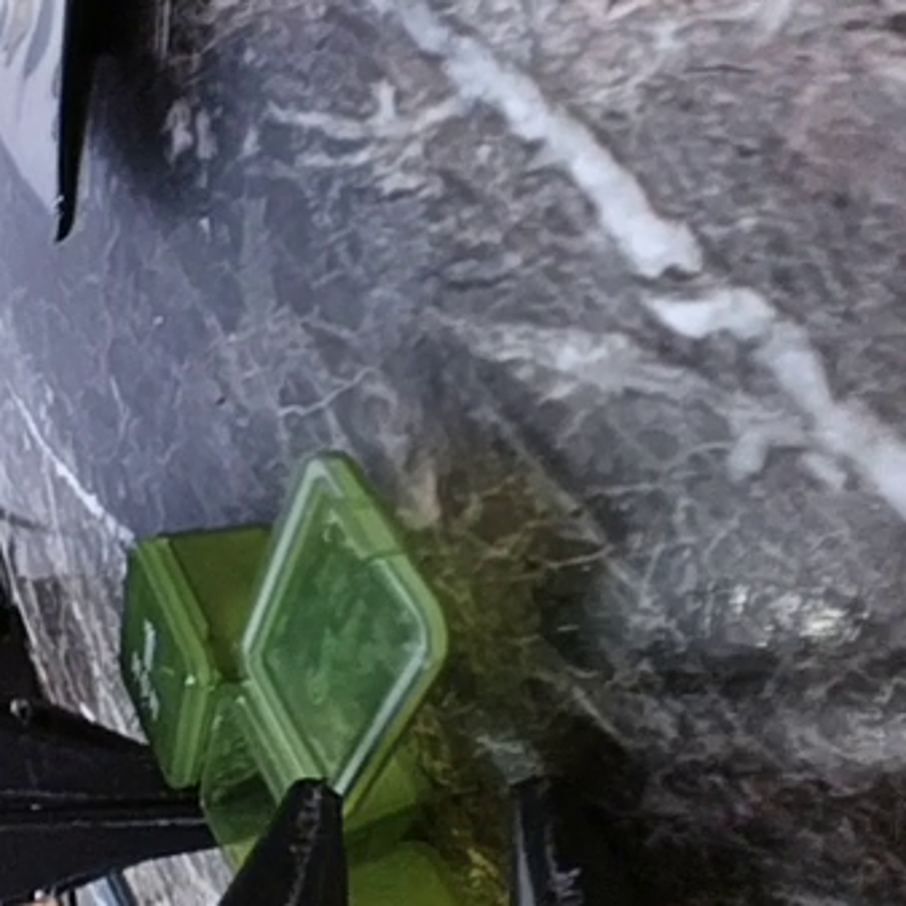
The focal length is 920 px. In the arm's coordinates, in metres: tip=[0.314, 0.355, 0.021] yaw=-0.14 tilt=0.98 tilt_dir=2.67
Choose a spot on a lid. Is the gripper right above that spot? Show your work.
Lid: at (172, 676)
Going straight down, the gripper lands at: (510, 779)
Error right in the picture ≈ -0.043 m
Error up in the picture ≈ 0.002 m
Picture right, in the arm's axes = (cos(yaw), sin(yaw)) = (cos(-0.14), sin(-0.14)) = (0.990, -0.140)
Picture up, in the arm's axes = (-sin(yaw), cos(yaw)) = (0.140, 0.990)
Move = error right × picture right + error up × picture up = -0.043 × (0.990, -0.140) + 0.002 × (0.140, 0.990) = (-0.042, 0.008) m
Goal = tip + move = (0.314, 0.355) + (-0.042, 0.008) = (0.272, 0.363) m
Distance to move = √((-0.042)² + 0.008²) = 0.043 m
Lined up (within 0.02 m)? 0.043 ≥ 0.02, so no
